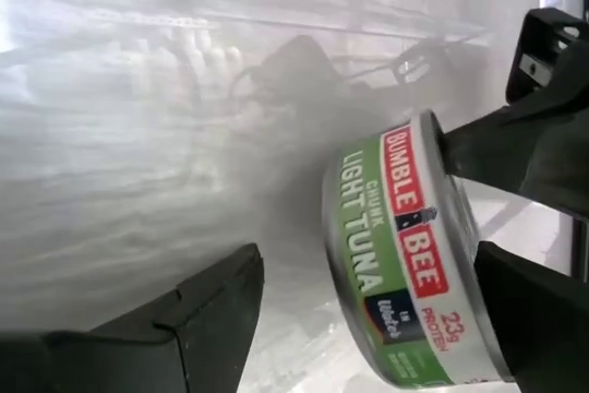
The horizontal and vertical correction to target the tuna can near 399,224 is 0.7 cm to the right and 1.8 cm up.
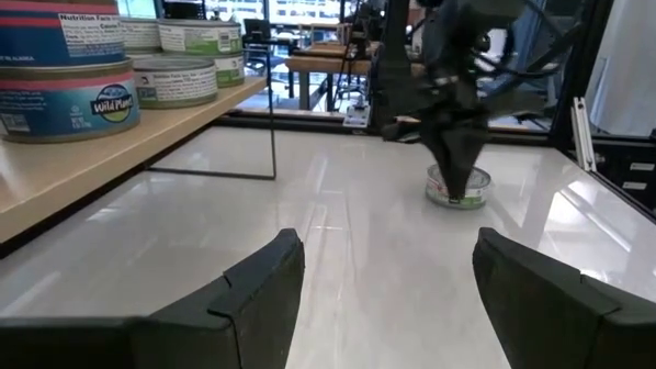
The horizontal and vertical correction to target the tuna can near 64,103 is 28.8 cm to the left and 1.4 cm up.
